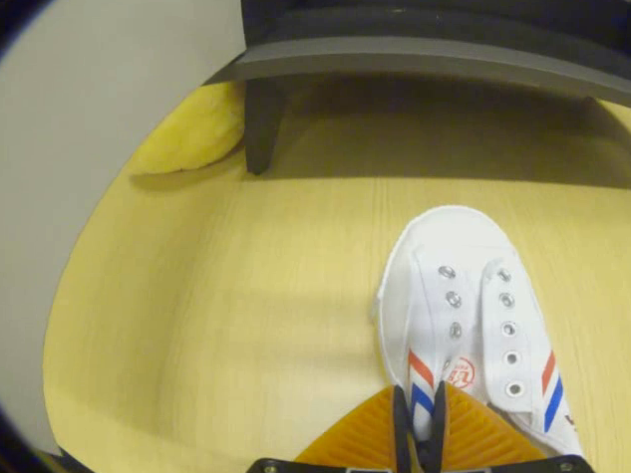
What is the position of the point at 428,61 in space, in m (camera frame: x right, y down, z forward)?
(0.057, -0.117, 0.152)

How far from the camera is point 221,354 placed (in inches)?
7.12

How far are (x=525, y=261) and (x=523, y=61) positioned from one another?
0.511 ft

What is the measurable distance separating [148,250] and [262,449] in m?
0.19

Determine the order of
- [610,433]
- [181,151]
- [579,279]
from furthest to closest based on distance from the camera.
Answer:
[181,151]
[579,279]
[610,433]

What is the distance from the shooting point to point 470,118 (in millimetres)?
288

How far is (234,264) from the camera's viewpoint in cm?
22.3

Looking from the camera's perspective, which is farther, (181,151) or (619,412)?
(181,151)

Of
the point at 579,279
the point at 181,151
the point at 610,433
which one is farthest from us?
the point at 181,151

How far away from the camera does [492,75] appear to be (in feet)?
0.49

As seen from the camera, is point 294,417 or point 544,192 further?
point 544,192

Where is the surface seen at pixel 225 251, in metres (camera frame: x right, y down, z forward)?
(-0.068, 0.012, 0.232)

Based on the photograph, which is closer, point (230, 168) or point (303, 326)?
point (303, 326)

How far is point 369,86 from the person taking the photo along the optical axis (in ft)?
1.16

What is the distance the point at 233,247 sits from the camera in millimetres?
233

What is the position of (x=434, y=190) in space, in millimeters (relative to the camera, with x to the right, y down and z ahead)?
(91, -41, 233)

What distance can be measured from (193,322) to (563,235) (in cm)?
27.6

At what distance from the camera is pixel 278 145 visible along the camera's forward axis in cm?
30.2

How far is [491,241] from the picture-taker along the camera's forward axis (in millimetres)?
160

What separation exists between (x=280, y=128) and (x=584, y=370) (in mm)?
354

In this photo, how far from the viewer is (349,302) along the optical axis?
190mm

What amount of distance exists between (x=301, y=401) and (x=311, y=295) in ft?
0.24

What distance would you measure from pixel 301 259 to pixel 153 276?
12.6 centimetres
